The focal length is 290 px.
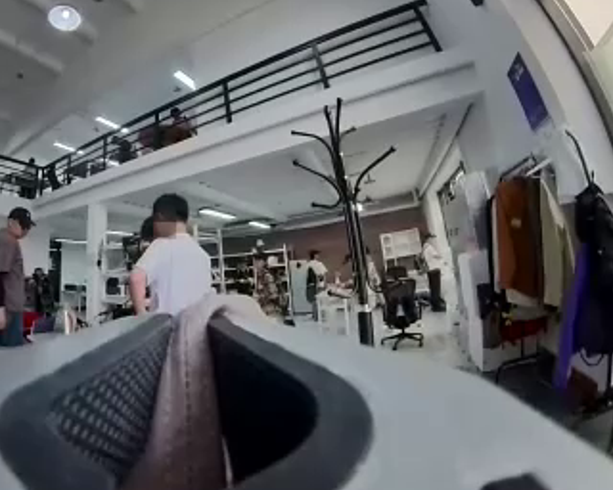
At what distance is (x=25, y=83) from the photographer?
13.203 ft

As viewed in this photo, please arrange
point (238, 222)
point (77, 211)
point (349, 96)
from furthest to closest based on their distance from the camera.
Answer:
1. point (238, 222)
2. point (77, 211)
3. point (349, 96)

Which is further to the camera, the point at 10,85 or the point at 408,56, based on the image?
the point at 10,85

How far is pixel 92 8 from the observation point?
317.2 cm

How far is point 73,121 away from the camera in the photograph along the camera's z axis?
4.791 meters

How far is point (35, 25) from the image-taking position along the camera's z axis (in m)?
2.850

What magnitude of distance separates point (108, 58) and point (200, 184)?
3329 millimetres

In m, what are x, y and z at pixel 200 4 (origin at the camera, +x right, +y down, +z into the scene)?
(-1.406, -3.848, 3.444)

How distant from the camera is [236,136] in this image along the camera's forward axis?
10.099 feet

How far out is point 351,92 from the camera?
2.733 metres

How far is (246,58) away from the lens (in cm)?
341.9

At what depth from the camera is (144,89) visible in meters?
4.522

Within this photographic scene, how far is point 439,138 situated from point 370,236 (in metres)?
3.259

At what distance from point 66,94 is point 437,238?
29.418 ft

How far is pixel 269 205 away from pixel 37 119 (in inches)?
250.43

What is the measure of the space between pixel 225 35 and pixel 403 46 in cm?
256.2

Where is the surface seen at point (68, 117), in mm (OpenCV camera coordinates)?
(-5285, -2789, 4604)

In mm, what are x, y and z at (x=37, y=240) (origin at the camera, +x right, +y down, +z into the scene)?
(-6684, 270, 5352)

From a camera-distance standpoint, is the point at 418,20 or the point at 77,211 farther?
the point at 77,211

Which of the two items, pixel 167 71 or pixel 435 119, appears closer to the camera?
pixel 435 119

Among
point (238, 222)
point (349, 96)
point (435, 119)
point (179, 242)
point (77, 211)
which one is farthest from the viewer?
point (238, 222)

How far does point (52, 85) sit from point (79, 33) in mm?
1903

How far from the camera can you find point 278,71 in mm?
3206
